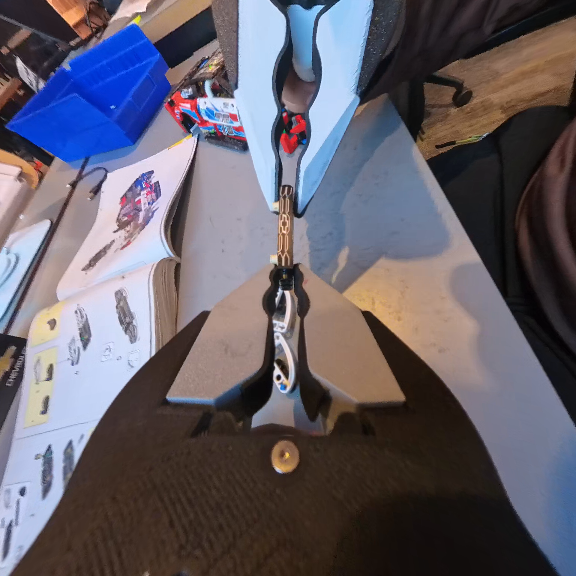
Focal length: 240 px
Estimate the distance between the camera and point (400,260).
roughly 18.7 cm
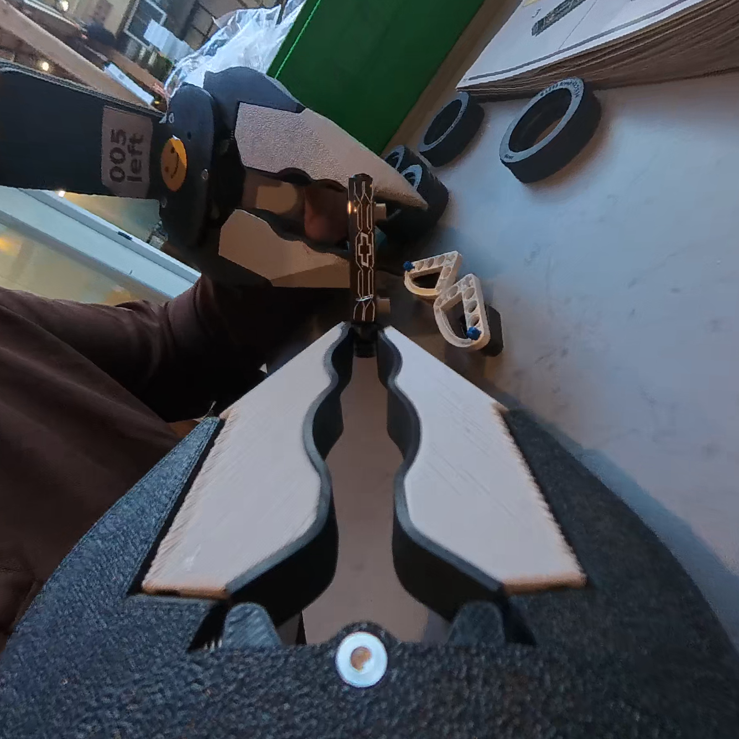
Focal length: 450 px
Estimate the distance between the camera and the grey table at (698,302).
roughly 12.5 cm
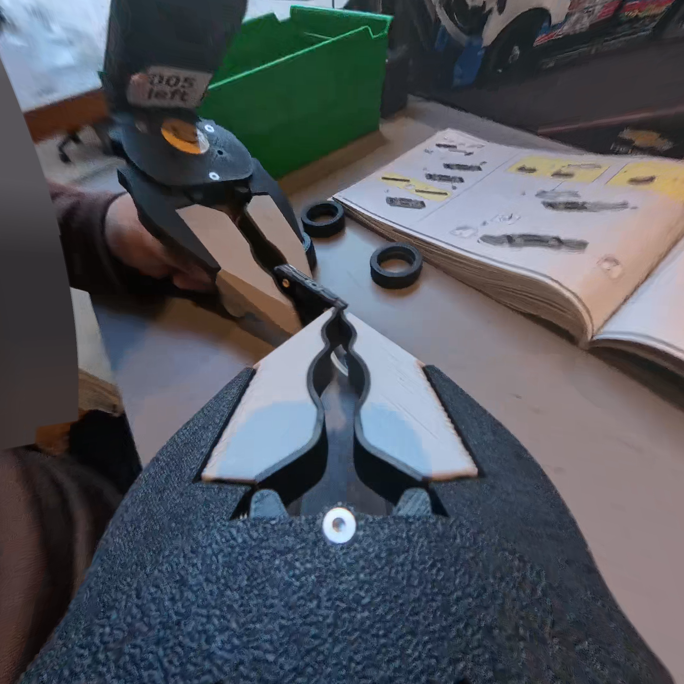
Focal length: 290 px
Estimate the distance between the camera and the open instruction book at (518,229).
roughly 21.9 cm
